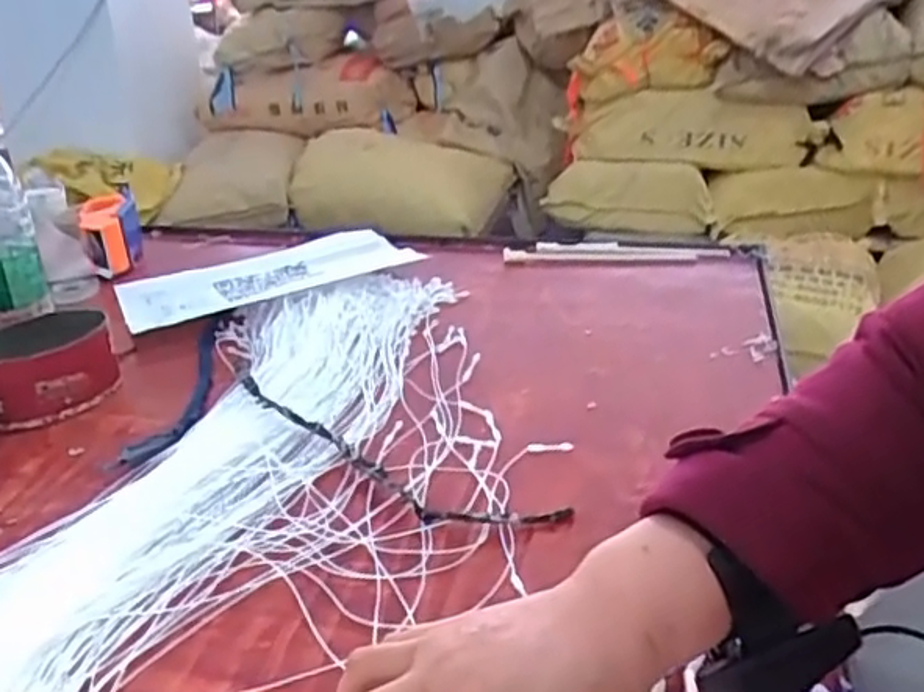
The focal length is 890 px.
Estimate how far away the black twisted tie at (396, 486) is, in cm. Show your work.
Edge pixels: (239, 382), (568, 521)
True size ~ 24.4 cm
Size in pixels = sqrt((568 - 239)**2 + (521 - 382)**2) = 357 px
Distance from the camera = focal length * true size / size in pixels = 890 * 24.4 / 357 = 60.8 cm
